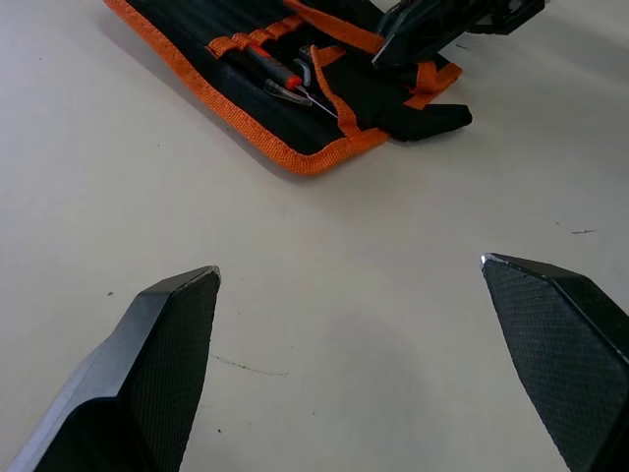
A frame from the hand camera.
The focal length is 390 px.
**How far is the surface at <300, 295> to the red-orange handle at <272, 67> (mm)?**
126 mm

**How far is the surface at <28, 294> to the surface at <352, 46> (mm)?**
205 mm

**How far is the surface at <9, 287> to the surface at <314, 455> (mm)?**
124 mm

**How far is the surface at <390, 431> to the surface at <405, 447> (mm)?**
7 mm

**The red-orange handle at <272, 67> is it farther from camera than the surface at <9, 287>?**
yep

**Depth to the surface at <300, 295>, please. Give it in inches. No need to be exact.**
6 in

